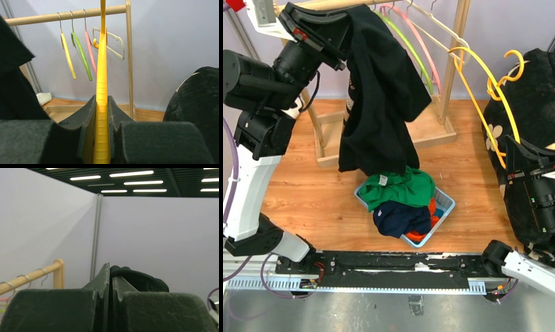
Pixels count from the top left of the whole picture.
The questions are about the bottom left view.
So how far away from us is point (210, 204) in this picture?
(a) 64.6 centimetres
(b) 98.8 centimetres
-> (a) 64.6 centimetres
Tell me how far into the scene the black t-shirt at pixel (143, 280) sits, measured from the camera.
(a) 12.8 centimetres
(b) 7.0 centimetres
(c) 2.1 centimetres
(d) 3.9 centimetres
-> (a) 12.8 centimetres
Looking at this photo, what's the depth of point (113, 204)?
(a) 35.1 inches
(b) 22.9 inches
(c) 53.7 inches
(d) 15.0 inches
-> (a) 35.1 inches
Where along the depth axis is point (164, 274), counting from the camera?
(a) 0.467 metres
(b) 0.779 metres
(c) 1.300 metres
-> (b) 0.779 metres
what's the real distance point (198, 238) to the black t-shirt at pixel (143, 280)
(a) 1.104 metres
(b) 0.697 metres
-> (b) 0.697 metres
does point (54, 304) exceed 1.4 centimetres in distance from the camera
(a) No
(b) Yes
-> (b) Yes
